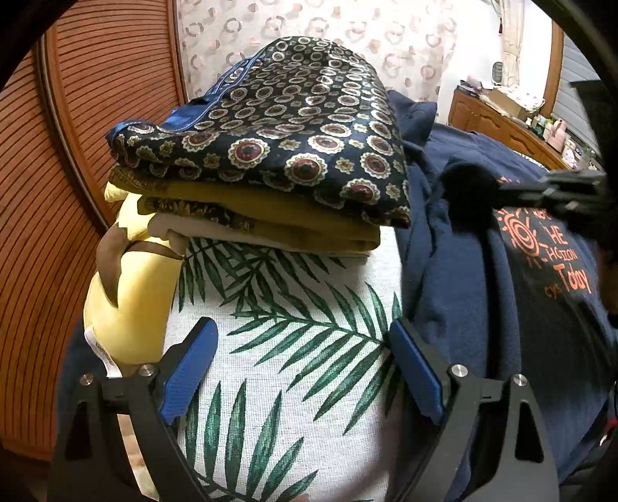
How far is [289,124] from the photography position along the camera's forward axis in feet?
0.370

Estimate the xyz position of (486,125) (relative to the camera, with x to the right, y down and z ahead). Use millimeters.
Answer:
(1325, -950, 1249)

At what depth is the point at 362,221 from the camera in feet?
0.359

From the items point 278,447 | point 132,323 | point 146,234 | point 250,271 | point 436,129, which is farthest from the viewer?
point 436,129

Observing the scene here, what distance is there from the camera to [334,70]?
0.577ft

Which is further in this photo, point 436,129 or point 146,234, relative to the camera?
point 436,129

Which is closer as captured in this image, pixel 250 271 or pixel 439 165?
pixel 250 271

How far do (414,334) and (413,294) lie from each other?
4.1 centimetres

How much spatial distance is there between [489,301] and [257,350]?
139 mm

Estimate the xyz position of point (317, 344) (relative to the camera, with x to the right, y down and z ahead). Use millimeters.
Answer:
(4, 46, 112)

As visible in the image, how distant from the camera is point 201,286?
0.424ft

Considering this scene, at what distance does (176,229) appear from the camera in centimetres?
14.2

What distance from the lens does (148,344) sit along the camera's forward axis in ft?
0.646

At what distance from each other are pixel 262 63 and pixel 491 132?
1.829 m

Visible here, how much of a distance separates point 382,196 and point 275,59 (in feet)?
0.792

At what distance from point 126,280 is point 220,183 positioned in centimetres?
19.5

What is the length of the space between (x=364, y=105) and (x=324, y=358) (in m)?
0.151

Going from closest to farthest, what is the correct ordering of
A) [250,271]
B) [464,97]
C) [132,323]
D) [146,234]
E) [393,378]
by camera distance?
1. [393,378]
2. [250,271]
3. [132,323]
4. [146,234]
5. [464,97]

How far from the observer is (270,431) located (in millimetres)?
83

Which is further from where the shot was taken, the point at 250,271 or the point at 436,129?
the point at 436,129

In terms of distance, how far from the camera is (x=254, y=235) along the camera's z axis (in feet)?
0.442

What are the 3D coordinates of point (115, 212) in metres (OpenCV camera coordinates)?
(-0.537, -0.115, 0.506)

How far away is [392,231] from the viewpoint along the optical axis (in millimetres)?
162
